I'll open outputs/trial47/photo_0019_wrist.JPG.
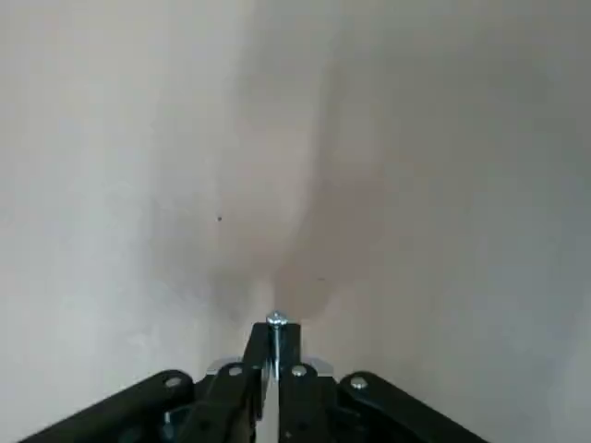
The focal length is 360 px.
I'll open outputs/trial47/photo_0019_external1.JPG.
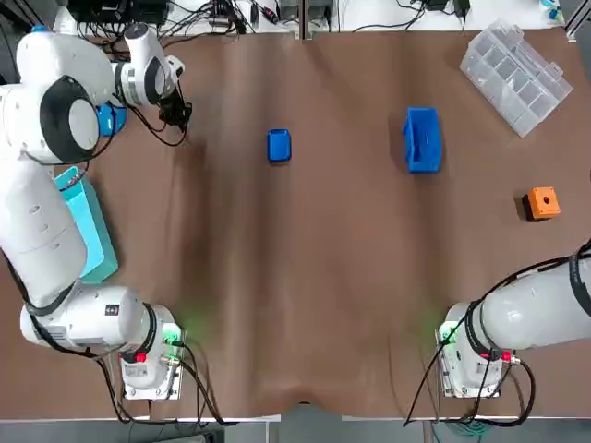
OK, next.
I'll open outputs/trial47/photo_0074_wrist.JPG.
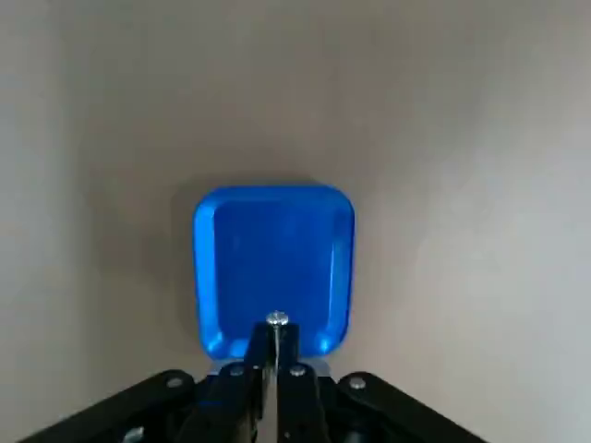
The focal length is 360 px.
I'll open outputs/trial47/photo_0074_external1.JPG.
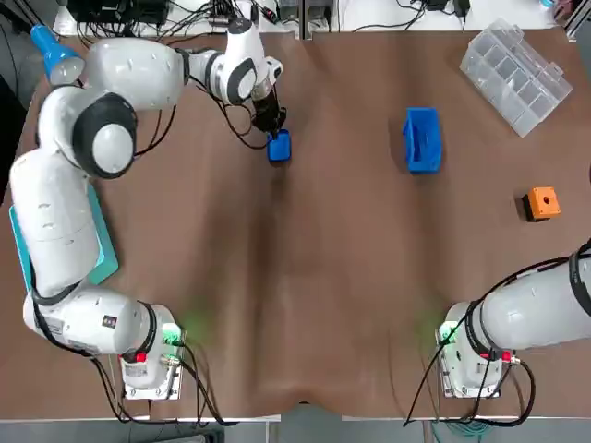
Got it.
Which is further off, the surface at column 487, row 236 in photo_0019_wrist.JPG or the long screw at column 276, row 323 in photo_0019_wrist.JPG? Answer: the surface at column 487, row 236 in photo_0019_wrist.JPG
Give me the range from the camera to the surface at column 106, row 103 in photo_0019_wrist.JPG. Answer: around 6.5 in
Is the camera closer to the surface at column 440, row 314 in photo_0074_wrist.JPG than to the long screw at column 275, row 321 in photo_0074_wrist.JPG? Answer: no
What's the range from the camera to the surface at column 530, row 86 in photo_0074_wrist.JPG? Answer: around 8.2 in
